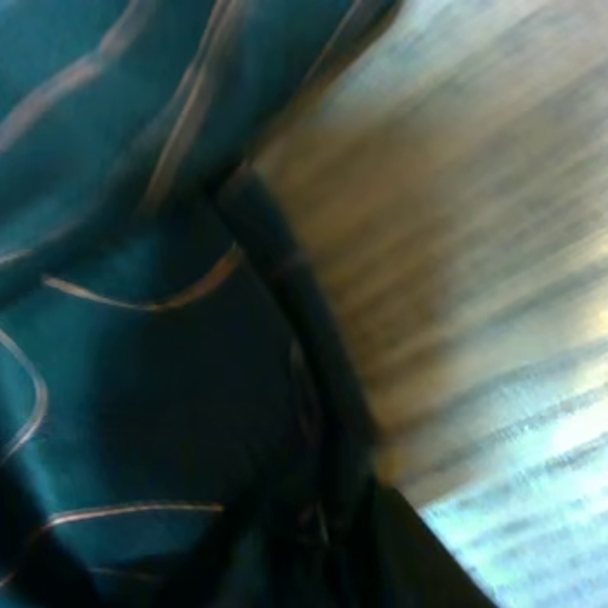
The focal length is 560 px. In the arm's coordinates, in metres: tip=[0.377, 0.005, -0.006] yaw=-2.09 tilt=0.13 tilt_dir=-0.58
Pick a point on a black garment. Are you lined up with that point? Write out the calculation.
Black garment: at (82, 459)
Going straight down, the gripper lands at: (315, 516)
Gap right in the picture ≈ -0.036 m
Gap up in the picture ≈ 0.013 m
Picture right, in the arm's axes = (cos(yaw), sin(yaw)) = (cos(-2.09), sin(-2.09)) = (-0.496, -0.868)
Picture up, in the arm's axes = (-sin(yaw), cos(yaw)) = (0.868, -0.496)
Move = gap right × picture right + gap up × picture up = -0.036 × (-0.496, -0.868) + 0.013 × (0.868, -0.496) = (0.029, 0.025) m
New position = tip + move = (0.377, 0.005) + (0.029, 0.025) = (0.406, 0.030) m
Distance to move = √(0.029² + 0.025²) = 0.038 m
Lined up (within 0.02 m)? 0.038 ≥ 0.02, so no
